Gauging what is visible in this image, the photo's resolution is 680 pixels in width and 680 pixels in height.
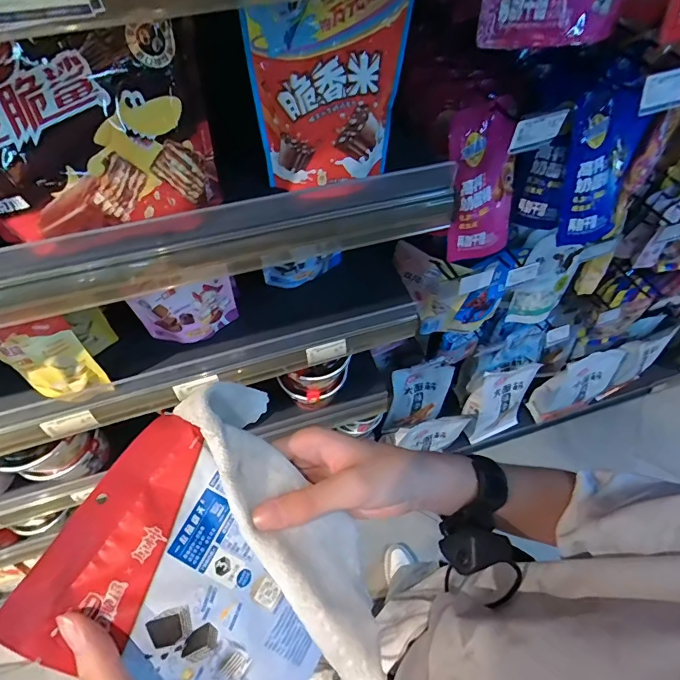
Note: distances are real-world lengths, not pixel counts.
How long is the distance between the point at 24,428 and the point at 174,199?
0.419m

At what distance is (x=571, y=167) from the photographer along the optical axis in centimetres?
58.1

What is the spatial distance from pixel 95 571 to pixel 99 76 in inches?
14.03

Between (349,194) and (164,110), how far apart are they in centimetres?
19.3

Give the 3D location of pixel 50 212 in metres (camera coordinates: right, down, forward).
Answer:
(-0.255, -0.112, 0.366)

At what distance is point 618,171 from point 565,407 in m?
1.058

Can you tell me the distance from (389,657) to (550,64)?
2.522 ft

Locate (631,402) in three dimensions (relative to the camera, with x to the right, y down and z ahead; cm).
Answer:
(111.0, 23.8, 158.7)

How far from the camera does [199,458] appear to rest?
0.277 meters

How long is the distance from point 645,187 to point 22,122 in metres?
1.051

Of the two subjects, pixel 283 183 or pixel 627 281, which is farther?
pixel 627 281

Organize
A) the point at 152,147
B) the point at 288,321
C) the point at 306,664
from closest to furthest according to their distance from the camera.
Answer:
the point at 306,664 → the point at 152,147 → the point at 288,321

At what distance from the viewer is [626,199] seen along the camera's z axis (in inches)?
26.43

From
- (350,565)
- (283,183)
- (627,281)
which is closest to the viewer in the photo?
(350,565)

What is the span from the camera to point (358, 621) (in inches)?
10.27

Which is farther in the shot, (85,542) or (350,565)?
(350,565)

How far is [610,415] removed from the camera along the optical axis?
1581 millimetres

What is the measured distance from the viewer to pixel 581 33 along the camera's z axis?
1.290ft

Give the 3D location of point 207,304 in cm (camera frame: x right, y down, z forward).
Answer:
(-19.1, -5.1, 60.1)

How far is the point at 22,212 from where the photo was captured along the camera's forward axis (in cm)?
36.8

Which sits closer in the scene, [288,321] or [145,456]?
[145,456]

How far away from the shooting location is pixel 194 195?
0.404 metres

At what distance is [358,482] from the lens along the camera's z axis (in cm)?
28.6
